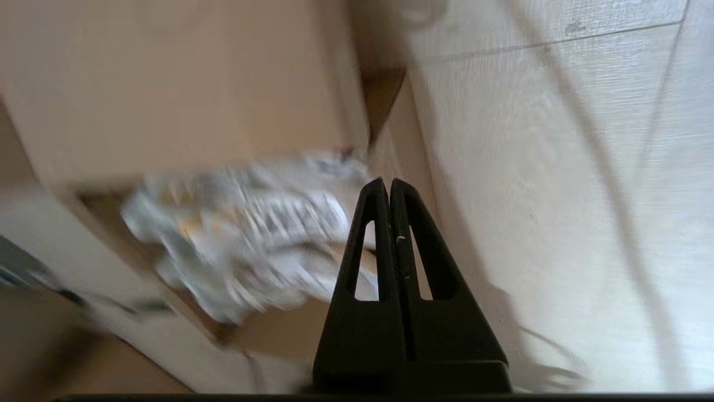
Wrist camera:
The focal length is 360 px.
Q1. Based on this photo, what's the distance between pixel <23, 320> and pixel <64, 383>?
A) 19.5 centimeters
B) 11.6 centimeters
A1. A

Q2. Given 70 centimeters, is pixel <23, 320> nearer the camera than that?
A) Yes
B) No
A2. B

Q3. How far is pixel <370, 33> from me, looking through this camera?
A) 31.3 centimeters
B) 46.7 centimeters
A3. A

Q4. how far away is pixel <65, 386> from the camera in this shot
A) 160.1 centimeters
B) 93.4 centimeters
A4. B

